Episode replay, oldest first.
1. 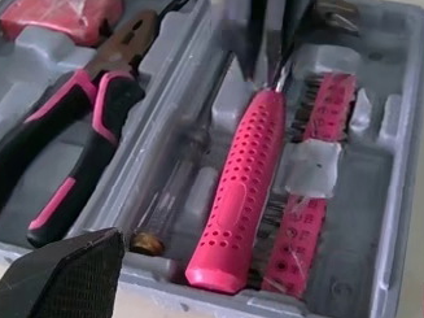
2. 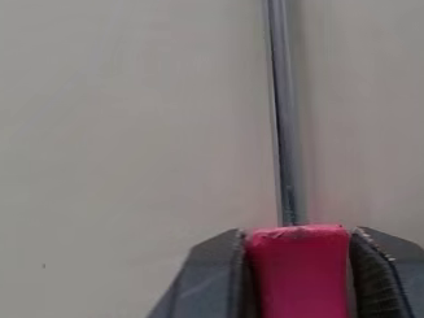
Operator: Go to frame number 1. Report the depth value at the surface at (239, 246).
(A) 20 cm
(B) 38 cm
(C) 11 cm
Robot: A
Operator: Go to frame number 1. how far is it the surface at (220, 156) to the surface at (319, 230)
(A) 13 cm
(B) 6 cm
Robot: B
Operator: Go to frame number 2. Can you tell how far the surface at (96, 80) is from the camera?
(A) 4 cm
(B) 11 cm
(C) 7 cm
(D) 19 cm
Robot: B
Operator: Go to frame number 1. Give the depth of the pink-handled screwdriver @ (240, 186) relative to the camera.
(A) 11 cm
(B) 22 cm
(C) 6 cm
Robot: B
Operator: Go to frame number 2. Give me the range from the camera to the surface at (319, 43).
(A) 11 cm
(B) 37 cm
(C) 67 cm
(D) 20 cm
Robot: A
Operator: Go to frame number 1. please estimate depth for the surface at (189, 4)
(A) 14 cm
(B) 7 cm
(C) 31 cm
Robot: C
